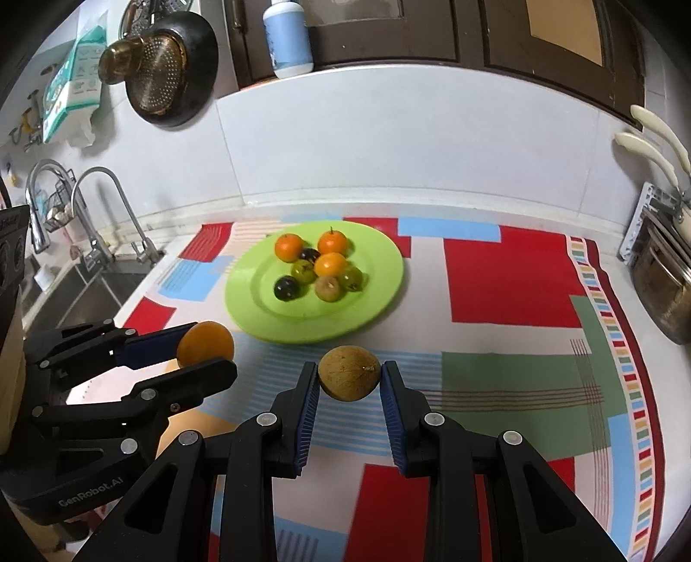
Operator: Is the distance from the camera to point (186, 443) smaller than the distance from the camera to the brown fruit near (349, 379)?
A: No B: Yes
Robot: B
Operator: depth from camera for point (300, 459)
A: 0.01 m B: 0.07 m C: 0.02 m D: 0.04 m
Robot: B
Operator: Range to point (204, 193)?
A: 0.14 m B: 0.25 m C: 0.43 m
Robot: C
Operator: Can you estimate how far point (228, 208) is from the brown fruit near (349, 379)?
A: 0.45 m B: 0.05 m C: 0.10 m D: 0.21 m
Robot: A
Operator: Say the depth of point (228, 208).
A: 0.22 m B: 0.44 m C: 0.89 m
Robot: B
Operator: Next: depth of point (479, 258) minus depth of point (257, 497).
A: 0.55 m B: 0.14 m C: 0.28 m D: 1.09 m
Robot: C
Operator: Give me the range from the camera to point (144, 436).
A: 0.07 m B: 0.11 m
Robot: A
